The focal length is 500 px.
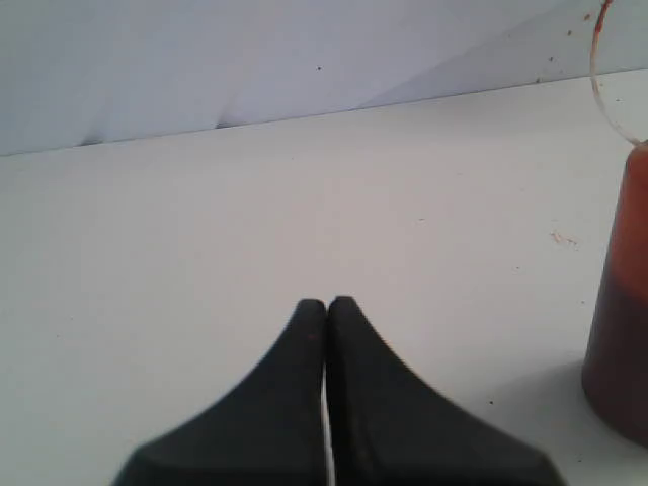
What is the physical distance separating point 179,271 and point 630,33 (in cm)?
59.0

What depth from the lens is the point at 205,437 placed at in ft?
0.21

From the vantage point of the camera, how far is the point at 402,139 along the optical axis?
0.57m

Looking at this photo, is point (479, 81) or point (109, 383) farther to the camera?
point (479, 81)

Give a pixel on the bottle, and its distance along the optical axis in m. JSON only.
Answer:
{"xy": [620, 315], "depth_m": 0.232}

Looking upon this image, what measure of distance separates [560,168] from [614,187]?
0.05m

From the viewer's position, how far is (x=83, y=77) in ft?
2.00

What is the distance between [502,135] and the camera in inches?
21.23

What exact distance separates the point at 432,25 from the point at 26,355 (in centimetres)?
53.3

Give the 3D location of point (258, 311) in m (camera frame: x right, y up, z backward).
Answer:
(-0.048, -0.068, -0.374)

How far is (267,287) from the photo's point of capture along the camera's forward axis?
39.4cm

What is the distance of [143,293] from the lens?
414 millimetres

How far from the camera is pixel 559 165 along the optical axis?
0.47m

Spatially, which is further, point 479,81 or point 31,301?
point 479,81

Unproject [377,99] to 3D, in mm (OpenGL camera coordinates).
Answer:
(72, 159, -654)

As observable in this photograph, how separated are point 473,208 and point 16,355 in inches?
15.12

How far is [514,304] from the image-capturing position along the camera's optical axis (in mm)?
342
